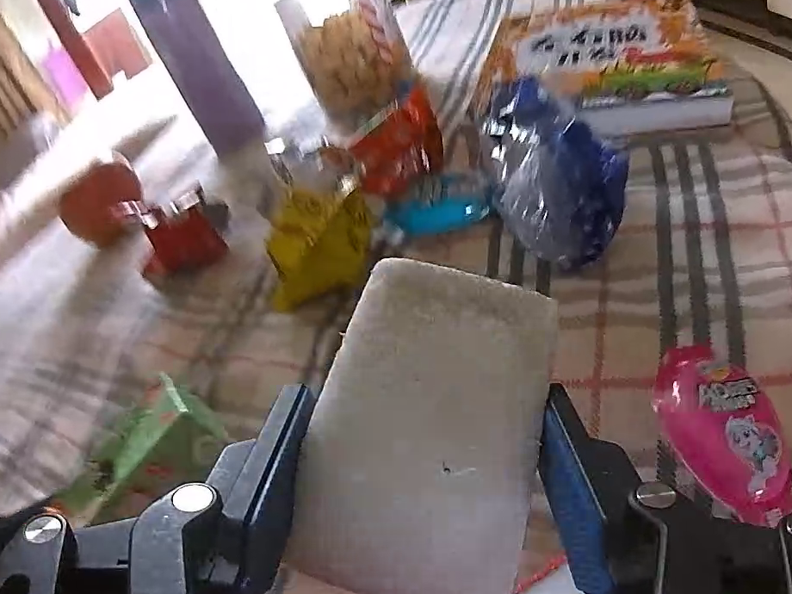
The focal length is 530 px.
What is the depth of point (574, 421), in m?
0.101
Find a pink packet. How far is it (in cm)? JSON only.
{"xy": [726, 443], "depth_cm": 12.6}
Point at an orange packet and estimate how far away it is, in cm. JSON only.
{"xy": [395, 138], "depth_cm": 27.5}
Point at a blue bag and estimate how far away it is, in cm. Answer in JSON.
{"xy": [549, 184], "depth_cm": 19.6}
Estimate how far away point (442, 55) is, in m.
0.480
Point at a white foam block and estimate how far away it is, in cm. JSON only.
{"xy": [425, 427], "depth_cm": 10.6}
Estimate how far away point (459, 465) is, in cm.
10.2
